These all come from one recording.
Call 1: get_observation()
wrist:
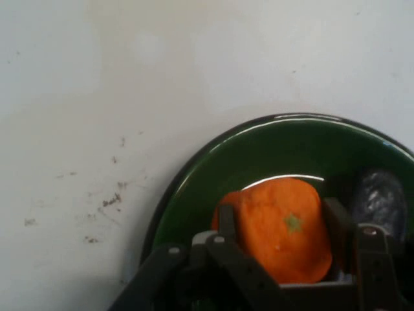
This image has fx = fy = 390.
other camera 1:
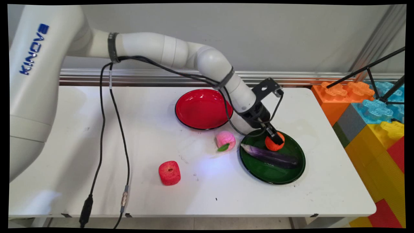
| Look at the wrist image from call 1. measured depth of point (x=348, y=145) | 0.268 meters |
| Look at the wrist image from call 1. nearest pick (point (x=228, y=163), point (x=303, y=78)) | point (x=228, y=163) |
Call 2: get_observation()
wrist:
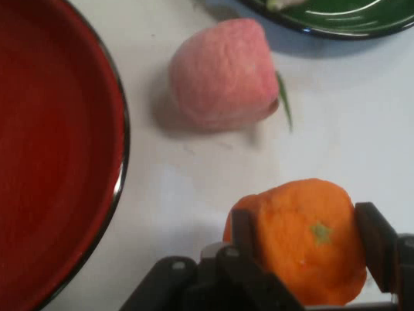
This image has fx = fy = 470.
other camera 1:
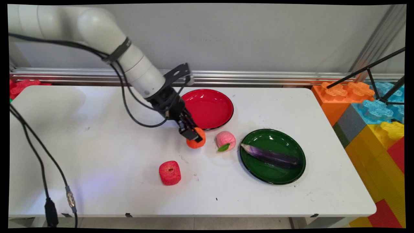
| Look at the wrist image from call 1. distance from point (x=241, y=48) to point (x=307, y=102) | 0.066 meters |
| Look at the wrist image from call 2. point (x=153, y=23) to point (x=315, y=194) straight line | 0.202 meters |
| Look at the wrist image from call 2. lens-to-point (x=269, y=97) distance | 0.276 meters |
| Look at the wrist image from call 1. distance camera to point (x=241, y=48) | 0.309 meters |
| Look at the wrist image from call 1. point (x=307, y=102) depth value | 0.304 meters |
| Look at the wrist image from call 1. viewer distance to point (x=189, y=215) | 0.242 meters |
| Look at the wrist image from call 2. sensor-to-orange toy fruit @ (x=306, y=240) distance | 0.164 meters |
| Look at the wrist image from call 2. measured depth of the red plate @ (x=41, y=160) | 0.292 meters |
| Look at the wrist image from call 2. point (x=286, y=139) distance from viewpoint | 0.328 meters |
